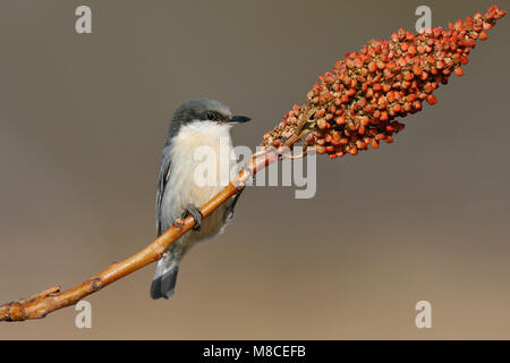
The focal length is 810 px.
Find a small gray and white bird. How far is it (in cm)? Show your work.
Position in the image: (185, 183)
Edges: (167, 296), (210, 101)
Size in pixels = sqrt((210 - 167)**2 + (296 - 101)**2) = 200 px
Actual size ~ 9.2 cm
Depth = focal length * actual size / size in pixels = 810 * 9.2 / 200 = 37.3 cm
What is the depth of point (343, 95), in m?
0.27
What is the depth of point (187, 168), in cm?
37.4
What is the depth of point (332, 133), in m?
0.28
